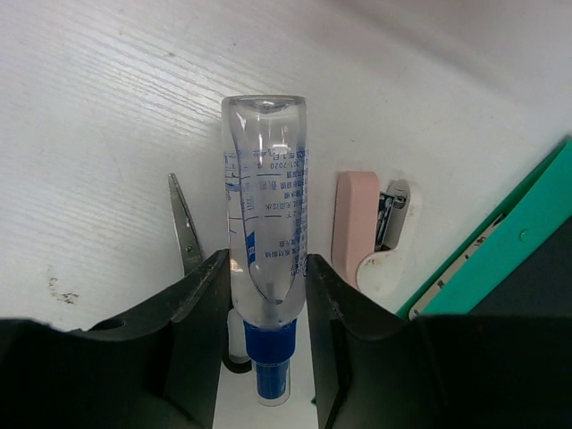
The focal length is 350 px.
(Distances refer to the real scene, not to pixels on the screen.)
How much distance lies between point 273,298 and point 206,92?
0.351 feet

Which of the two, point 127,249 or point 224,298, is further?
point 127,249

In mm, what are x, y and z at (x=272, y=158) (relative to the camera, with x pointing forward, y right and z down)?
(116, -3, -20)

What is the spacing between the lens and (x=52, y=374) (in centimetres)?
3.8

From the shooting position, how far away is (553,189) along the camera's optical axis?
0.734 feet

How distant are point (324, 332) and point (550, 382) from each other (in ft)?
0.187

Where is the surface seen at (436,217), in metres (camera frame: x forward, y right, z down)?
(0.217, 0.096, -0.002)

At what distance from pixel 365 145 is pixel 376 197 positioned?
35 mm

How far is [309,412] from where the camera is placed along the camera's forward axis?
22.1cm

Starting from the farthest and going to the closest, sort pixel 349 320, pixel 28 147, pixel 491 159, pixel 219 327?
pixel 491 159, pixel 28 147, pixel 219 327, pixel 349 320

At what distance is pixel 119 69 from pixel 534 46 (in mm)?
238

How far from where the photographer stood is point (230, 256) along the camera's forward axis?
13.4 centimetres

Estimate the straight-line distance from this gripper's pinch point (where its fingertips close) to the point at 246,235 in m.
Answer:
0.029

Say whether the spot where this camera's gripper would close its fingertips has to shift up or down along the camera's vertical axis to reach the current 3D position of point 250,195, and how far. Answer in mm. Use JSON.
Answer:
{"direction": "up", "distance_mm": 25}

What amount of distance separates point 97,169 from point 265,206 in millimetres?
97

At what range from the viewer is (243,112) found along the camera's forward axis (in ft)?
0.373

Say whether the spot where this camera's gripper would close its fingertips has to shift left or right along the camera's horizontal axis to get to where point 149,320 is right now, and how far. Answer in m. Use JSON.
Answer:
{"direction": "left", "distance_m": 0.024}

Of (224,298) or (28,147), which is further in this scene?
(28,147)

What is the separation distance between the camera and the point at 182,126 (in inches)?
6.78

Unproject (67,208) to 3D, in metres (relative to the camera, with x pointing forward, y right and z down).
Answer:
(0.167, -0.103, -0.006)

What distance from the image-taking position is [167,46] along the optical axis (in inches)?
6.46

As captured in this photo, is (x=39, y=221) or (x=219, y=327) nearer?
(x=219, y=327)

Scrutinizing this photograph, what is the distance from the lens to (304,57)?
0.590ft

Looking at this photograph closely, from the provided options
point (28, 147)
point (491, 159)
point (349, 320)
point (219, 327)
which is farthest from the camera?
point (491, 159)

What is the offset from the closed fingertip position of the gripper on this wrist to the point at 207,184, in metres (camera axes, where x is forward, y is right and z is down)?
(0.031, -0.033, -0.035)

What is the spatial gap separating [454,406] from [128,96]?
177 millimetres

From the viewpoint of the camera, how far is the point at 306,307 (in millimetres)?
206
